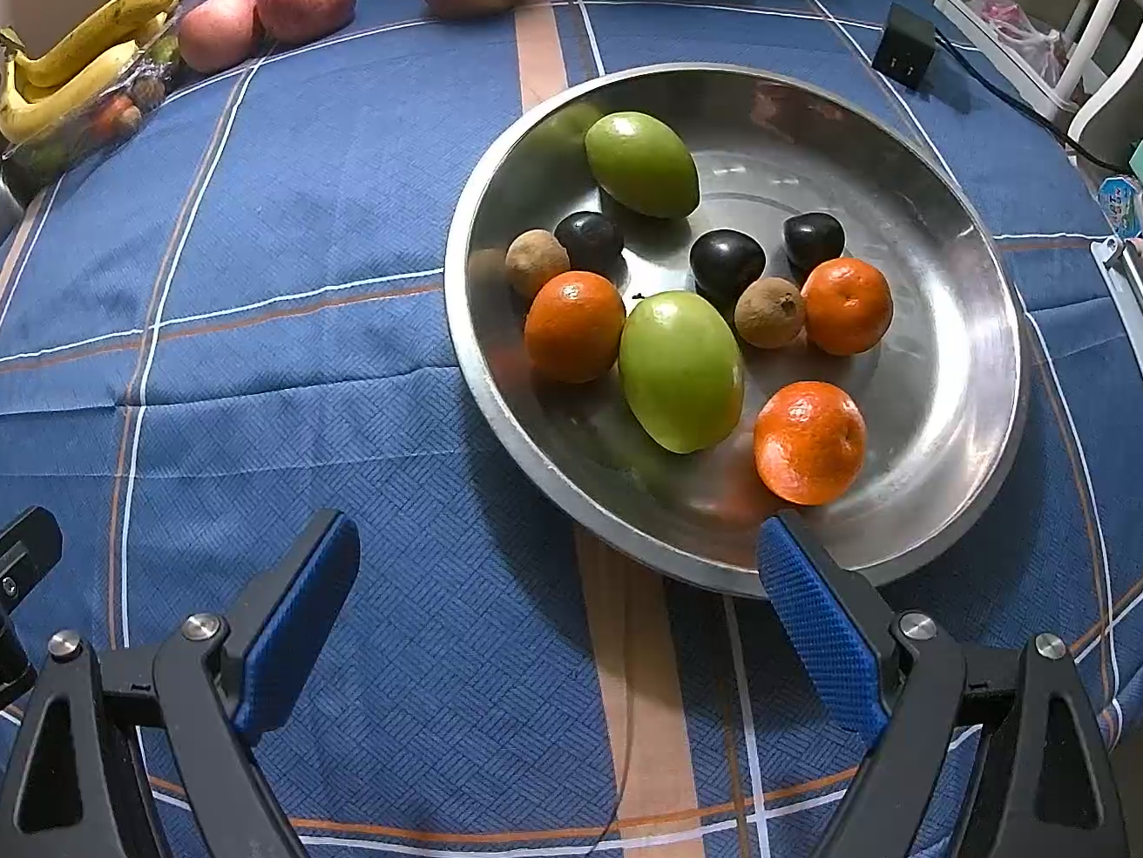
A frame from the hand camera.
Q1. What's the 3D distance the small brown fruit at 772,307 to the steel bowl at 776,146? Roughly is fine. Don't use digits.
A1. one hundred twelve millimetres

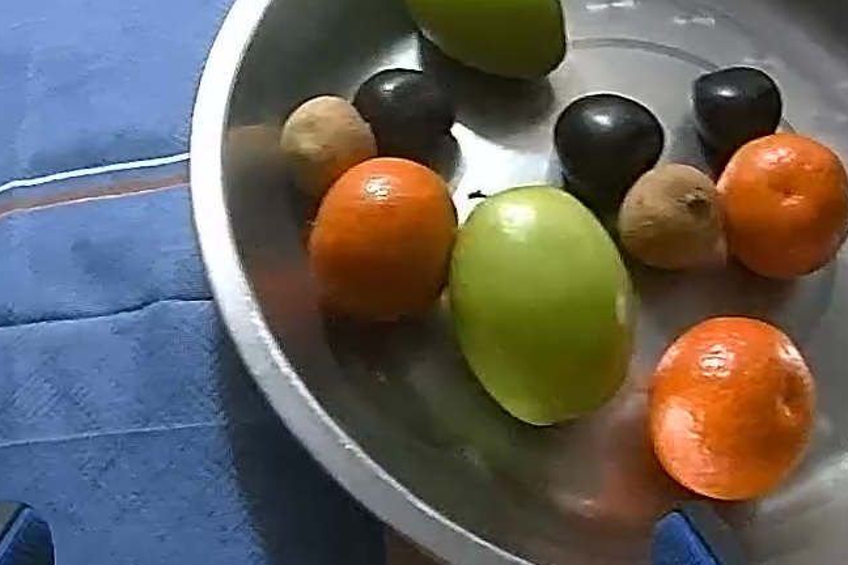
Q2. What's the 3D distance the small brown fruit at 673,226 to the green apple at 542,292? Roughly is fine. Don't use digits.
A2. forty-seven millimetres

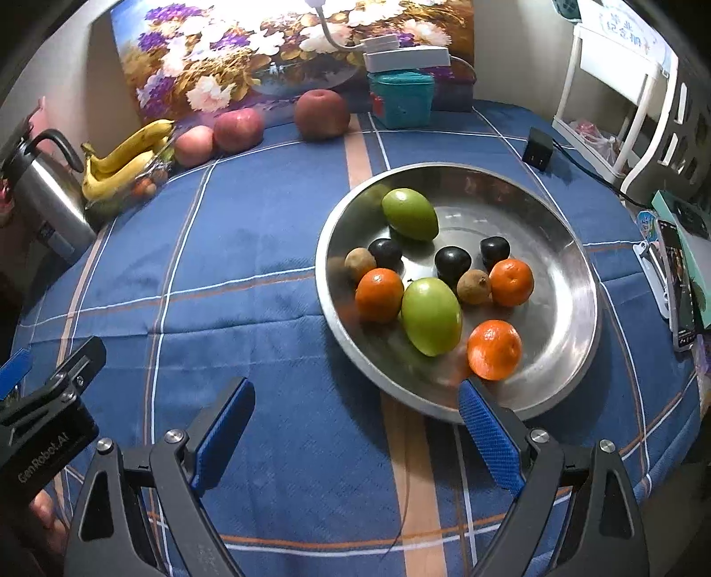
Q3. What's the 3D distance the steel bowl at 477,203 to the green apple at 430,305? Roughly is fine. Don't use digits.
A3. one hundred fifty-one millimetres

